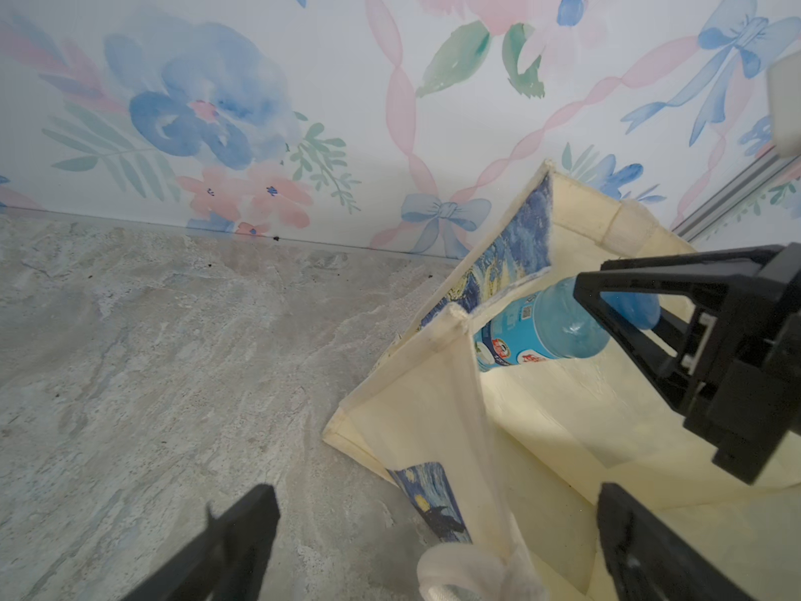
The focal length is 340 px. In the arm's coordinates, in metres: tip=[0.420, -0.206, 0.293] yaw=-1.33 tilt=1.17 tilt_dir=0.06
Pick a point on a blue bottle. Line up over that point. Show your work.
Blue bottle: pixel (541, 324)
Going straight down, the gripper lands at: (317, 558)
Error right in the picture ≈ 0.093 m
Error up in the picture ≈ 0.109 m
Picture right, in the arm's axes = (cos(yaw), sin(yaw)) = (cos(-1.33), sin(-1.33)) = (0.238, -0.971)
Picture up, in the arm's axes = (-sin(yaw), cos(yaw)) = (0.971, 0.238)
Move = error right × picture right + error up × picture up = 0.093 × (0.238, -0.971) + 0.109 × (0.971, 0.238) = (0.128, -0.064) m
Target = tip + move = (0.420, -0.206) + (0.128, -0.064) = (0.548, -0.270) m
Length of the move = √(0.128² + (-0.064)²) = 0.143 m
Already lined up (within 0.02 m)? 0.143 ≥ 0.02, so no
